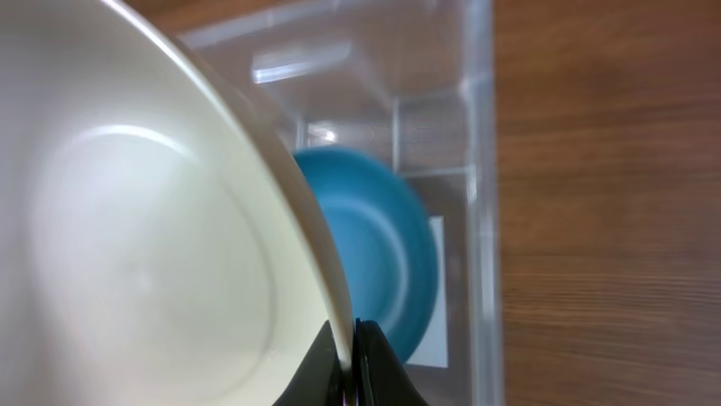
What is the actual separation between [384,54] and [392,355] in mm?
240

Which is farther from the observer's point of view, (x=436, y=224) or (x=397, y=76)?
(x=436, y=224)

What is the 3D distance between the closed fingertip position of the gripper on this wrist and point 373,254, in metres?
0.215

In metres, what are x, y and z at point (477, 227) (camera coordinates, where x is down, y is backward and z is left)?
(0.021, -0.305, -0.100)

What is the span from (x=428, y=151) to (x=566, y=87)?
0.121 metres

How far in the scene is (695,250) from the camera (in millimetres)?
250

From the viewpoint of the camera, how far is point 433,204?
31.9 cm

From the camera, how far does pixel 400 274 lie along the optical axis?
0.296 m

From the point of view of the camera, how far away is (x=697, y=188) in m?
0.255

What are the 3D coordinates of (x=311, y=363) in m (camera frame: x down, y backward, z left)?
(0.030, -0.067, 0.008)

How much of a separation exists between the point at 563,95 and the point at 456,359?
232 mm

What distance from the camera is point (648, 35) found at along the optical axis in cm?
28.0

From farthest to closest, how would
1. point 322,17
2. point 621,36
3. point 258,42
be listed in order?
point 621,36, point 258,42, point 322,17

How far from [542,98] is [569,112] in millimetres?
24

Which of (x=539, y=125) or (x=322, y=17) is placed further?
(x=539, y=125)

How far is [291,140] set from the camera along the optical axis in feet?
1.256

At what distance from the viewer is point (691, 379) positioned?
241 millimetres

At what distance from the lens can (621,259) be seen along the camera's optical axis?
0.870ft

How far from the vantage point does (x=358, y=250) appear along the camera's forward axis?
31.6cm

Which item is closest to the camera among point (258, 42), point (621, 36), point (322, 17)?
point (322, 17)

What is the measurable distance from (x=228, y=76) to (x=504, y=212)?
10.01 inches

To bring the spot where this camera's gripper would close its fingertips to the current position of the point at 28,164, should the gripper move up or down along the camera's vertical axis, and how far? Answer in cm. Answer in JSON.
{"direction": "up", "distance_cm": 4.9}

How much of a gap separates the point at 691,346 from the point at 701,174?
0.119 m

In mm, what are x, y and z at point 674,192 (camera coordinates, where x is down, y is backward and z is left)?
(-7, -260, -227)

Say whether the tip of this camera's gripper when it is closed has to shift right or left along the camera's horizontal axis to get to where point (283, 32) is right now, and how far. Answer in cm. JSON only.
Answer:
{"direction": "left", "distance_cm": 5.1}

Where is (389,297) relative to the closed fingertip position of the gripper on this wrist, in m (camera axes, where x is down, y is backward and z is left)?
(0.043, -0.204, -0.026)

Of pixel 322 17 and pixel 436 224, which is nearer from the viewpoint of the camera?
pixel 322 17
